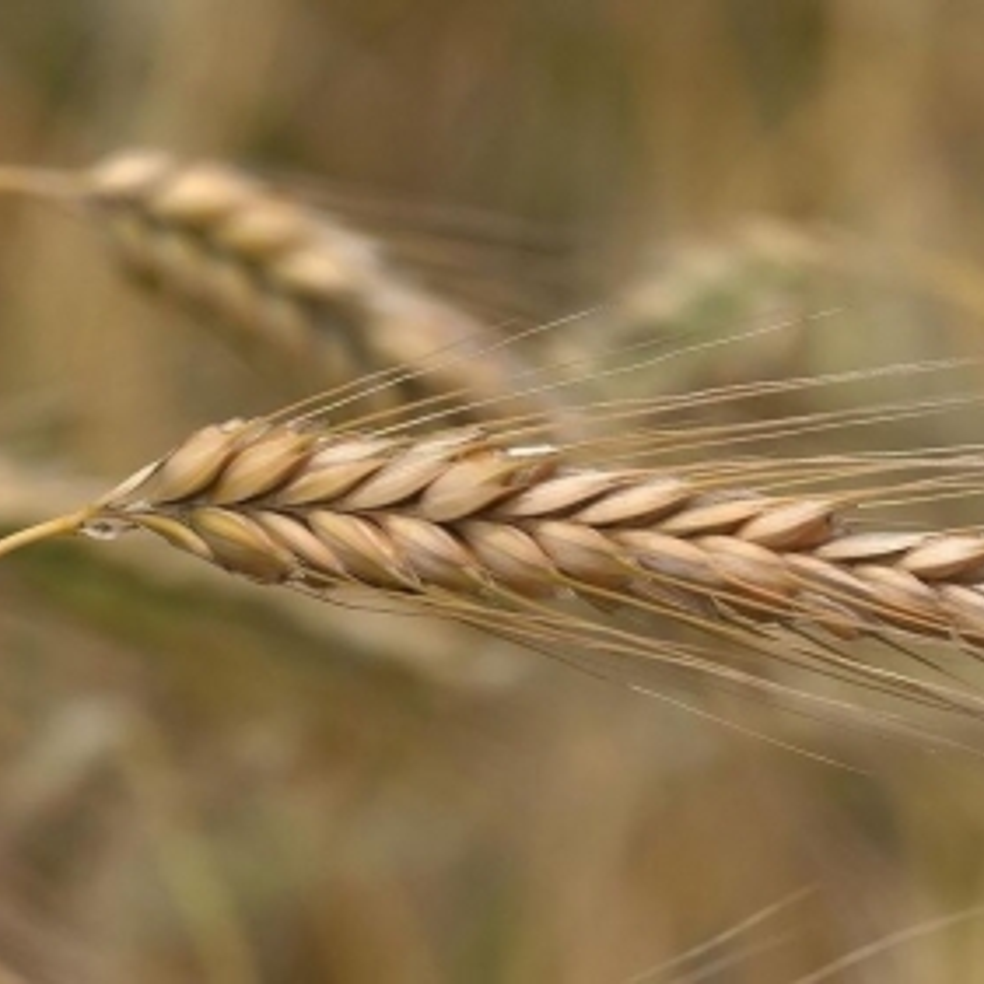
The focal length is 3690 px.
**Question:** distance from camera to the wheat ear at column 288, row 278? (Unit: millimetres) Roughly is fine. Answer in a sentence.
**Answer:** Judging by eye, the wheat ear at column 288, row 278 is 395 millimeters from the camera.

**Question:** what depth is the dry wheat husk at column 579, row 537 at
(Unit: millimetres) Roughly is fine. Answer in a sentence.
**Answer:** The dry wheat husk at column 579, row 537 has a depth from the camera of 299 millimeters.

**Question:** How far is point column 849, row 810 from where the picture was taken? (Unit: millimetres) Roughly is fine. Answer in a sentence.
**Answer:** From the viewpoint of this photo, point column 849, row 810 is 487 millimeters away.

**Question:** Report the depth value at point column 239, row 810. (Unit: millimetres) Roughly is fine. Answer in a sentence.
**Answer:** Relative to the camera, point column 239, row 810 sits at a depth of 492 millimeters.

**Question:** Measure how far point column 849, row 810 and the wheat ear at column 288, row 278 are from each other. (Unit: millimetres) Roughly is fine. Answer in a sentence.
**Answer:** The distance separating point column 849, row 810 and the wheat ear at column 288, row 278 is roughly 129 millimeters.

